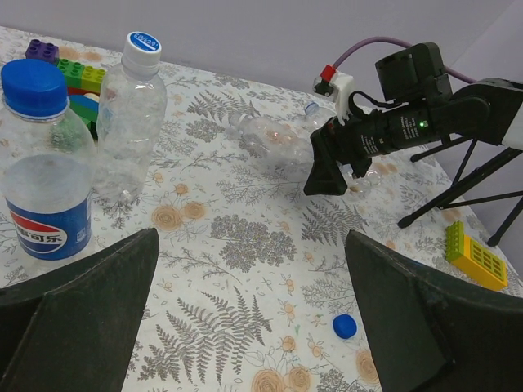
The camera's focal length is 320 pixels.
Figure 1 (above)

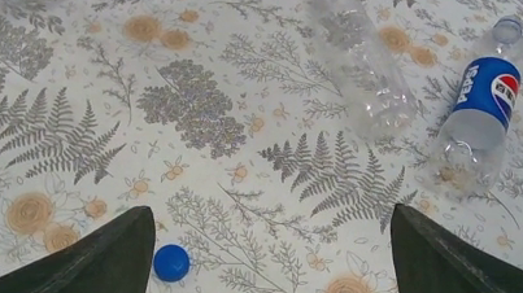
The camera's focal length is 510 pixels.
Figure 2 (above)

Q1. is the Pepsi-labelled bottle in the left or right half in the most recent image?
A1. Right.

